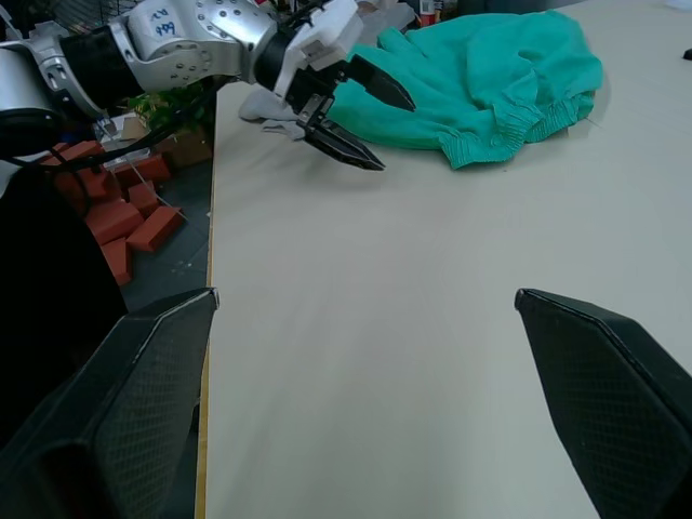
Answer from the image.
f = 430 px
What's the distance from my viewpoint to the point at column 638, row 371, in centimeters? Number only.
6.3
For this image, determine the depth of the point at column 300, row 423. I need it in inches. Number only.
9.2
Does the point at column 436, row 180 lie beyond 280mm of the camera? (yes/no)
Yes
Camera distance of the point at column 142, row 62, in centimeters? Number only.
33.3
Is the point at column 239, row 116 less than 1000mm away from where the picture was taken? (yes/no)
Yes
